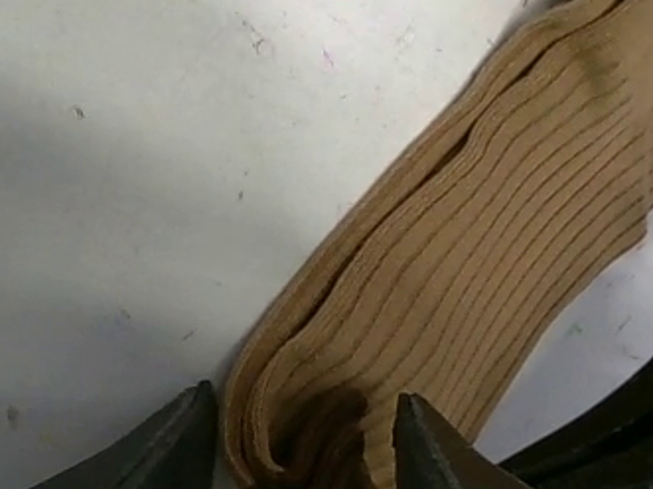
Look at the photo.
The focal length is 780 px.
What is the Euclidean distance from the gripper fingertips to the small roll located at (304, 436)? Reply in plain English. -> Straight-line range from the fingertips to the small roll located at (304, 436): 21 mm.
